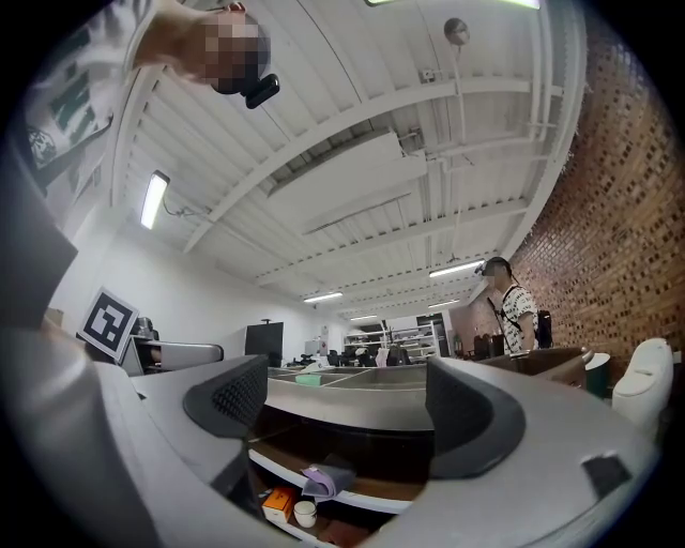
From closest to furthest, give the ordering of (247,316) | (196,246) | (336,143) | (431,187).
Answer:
(336,143) → (431,187) → (196,246) → (247,316)

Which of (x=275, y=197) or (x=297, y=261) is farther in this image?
(x=297, y=261)

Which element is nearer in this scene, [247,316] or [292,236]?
[292,236]

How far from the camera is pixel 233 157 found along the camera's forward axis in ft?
4.33

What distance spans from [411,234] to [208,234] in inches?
138.29

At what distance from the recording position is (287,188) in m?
1.45

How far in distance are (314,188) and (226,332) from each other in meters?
3.44

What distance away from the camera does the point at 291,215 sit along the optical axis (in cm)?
178.0

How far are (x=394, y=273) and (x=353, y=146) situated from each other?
133.67 inches

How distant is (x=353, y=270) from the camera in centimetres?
389.4

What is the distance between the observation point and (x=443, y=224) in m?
2.29

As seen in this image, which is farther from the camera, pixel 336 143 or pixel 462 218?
pixel 462 218

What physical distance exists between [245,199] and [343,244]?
1728 millimetres

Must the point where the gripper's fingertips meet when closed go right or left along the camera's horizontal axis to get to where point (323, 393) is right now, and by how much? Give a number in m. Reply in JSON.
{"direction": "left", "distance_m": 0.039}

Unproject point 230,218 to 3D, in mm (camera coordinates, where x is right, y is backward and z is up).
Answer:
(-1730, -2086, 862)

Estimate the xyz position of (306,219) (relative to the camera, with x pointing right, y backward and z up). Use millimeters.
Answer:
(-458, -1861, 670)

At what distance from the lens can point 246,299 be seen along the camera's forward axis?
12.034 ft

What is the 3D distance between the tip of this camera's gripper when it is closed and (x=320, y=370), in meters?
0.70

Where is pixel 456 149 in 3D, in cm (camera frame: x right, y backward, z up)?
(103.9, -109.5, 117.6)

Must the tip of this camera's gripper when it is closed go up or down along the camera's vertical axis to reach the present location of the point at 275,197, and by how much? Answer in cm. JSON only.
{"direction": "up", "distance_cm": 87.6}

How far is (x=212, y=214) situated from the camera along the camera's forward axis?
5.992 feet

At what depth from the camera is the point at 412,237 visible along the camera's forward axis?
2.48 meters

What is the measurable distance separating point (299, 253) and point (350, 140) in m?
2.18

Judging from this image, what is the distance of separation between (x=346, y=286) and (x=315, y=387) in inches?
176.83

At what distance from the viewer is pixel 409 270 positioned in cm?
400.7

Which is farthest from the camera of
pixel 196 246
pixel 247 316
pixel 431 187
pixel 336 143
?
pixel 247 316

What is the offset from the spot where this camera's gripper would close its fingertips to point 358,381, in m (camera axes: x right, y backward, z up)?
(0.055, -0.414, -0.328)
